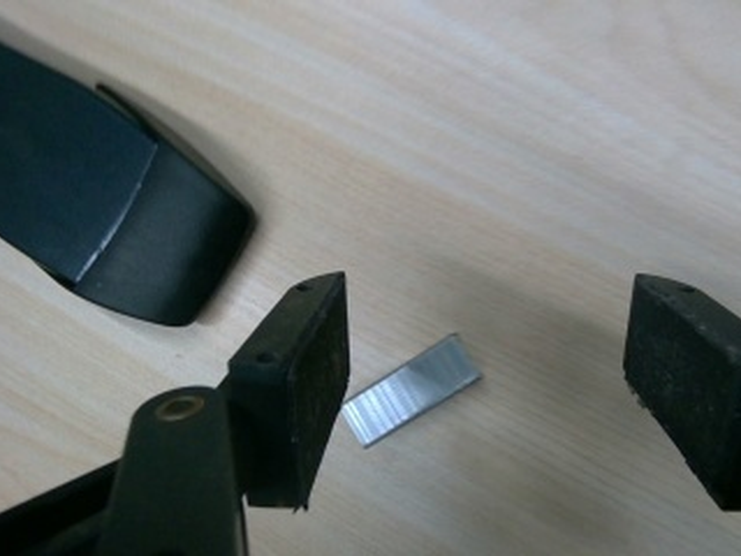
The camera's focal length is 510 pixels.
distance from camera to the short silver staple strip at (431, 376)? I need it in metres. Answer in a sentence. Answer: Relative to the camera, the short silver staple strip at (431, 376) sits at a depth of 0.129 metres.
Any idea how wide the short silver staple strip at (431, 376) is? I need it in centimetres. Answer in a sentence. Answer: In reality, the short silver staple strip at (431, 376) is 1.3 centimetres wide.
